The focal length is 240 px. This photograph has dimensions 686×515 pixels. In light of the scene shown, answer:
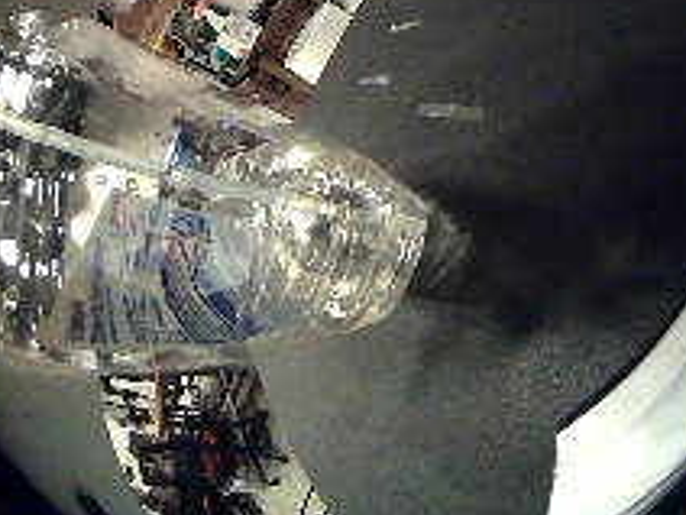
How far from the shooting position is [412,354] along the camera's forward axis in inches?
5.07

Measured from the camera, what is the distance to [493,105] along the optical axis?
9.9 centimetres

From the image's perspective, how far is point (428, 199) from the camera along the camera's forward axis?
130 millimetres

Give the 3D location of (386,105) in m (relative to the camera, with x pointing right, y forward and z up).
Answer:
(0.035, 0.165, 0.119)

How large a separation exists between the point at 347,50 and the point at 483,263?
292mm

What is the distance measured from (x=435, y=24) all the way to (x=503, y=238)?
0.595 feet

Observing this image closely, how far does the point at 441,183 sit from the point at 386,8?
0.249 m

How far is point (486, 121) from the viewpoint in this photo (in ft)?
0.336

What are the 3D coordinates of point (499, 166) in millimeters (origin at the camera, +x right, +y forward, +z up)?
(77, 98, 39)

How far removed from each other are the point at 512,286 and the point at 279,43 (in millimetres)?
1067

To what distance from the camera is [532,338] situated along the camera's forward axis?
8.5cm

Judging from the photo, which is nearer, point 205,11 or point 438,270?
point 438,270

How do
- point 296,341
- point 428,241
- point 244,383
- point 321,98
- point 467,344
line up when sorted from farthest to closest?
point 244,383 → point 321,98 → point 428,241 → point 467,344 → point 296,341

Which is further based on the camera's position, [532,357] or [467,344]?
[467,344]

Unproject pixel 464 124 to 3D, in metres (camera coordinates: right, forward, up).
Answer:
(0.070, 0.113, 0.071)

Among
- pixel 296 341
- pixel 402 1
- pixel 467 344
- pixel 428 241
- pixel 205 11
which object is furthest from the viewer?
pixel 205 11

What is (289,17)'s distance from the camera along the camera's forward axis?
2.059 ft

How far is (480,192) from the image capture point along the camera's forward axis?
0.106 m

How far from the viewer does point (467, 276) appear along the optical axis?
110mm

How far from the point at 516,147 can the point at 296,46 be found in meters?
0.925

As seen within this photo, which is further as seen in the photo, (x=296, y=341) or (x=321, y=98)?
(x=321, y=98)

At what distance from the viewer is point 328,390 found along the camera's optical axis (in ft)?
0.572
